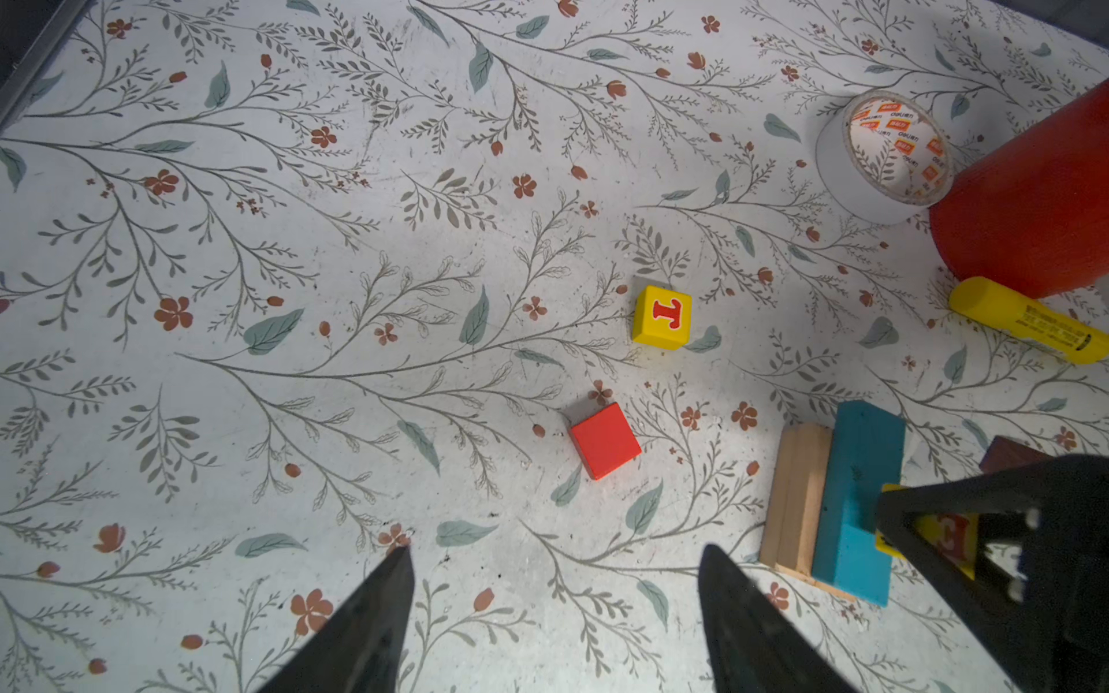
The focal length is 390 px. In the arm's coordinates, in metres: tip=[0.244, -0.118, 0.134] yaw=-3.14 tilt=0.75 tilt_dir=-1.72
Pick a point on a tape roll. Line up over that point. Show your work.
Tape roll: pixel (884, 160)
Where the gripper would land: (518, 511)
Offset right in the image ~ 0.285 m
Offset up in the image ~ 0.240 m
Image right, in the arm's axes = (cos(yaw), sin(yaw)) = (cos(-3.14), sin(-3.14)) = (-1.000, -0.002)
Image up, in the arm's axes = (-sin(yaw), cos(yaw)) = (0.002, -1.000)
Move = offset right * image right + offset up * image up = 0.285 * (-1.000, -0.002) + 0.240 * (0.002, -1.000) = (-0.285, -0.241) m
Target = tip + move = (0.244, -0.118) + (-0.285, -0.241) = (-0.041, -0.359) m
Length of the move = sqrt((-0.285)**2 + (-0.241)**2) = 0.373 m
Lined up before the move (within 0.02 m)? 0.373 >= 0.02, so no
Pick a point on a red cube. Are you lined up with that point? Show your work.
Red cube: pixel (602, 436)
Where the gripper would land: (518, 511)
Offset right in the image ~ 0.044 m
Offset up in the image ~ 0.036 m
Image right, in the arm's axes = (cos(yaw), sin(yaw)) = (cos(-3.14), sin(-3.14)) = (-1.000, -0.002)
Image up, in the arm's axes = (-sin(yaw), cos(yaw)) = (0.002, -1.000)
Move = offset right * image right + offset up * image up = 0.044 * (-1.000, -0.002) + 0.036 * (0.002, -1.000) = (-0.044, -0.036) m
Target = tip + move = (0.244, -0.118) + (-0.044, -0.036) = (0.200, -0.154) m
Length of the move = sqrt((-0.044)**2 + (-0.036)**2) = 0.057 m
Lined up (within 0.02 m)? 0.057 >= 0.02, so no
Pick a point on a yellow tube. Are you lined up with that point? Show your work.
Yellow tube: pixel (987, 301)
Where the gripper would land: (518, 511)
Offset right in the image ~ 0.314 m
Offset up in the image ~ 0.120 m
Image right, in the arm's axes = (cos(yaw), sin(yaw)) = (cos(-3.14), sin(-3.14)) = (-1.000, -0.002)
Image up, in the arm's axes = (-sin(yaw), cos(yaw)) = (0.002, -1.000)
Move = offset right * image right + offset up * image up = 0.314 * (-1.000, -0.002) + 0.120 * (0.002, -1.000) = (-0.314, -0.121) m
Target = tip + move = (0.244, -0.118) + (-0.314, -0.121) = (-0.070, -0.239) m
Length of the move = sqrt((-0.314)**2 + (-0.121)**2) = 0.337 m
Lined up (within 0.02 m)? 0.337 >= 0.02, so no
